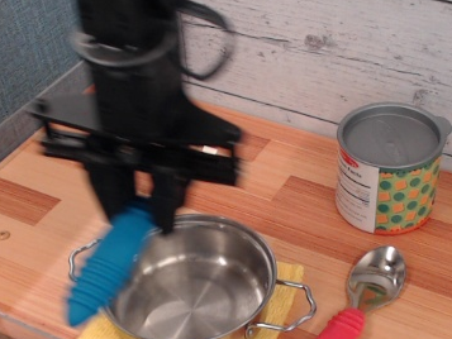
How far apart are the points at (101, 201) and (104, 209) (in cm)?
0.6
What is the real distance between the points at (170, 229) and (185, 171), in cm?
3.6
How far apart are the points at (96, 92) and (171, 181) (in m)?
0.054
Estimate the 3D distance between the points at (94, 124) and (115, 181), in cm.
3.5
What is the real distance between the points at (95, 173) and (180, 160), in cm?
4.3
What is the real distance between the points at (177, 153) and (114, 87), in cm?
4.5
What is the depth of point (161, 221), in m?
0.389
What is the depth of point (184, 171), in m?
0.370
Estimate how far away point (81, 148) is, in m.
0.365
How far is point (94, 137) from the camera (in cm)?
36.5
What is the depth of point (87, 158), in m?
0.364
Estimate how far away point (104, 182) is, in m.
0.374
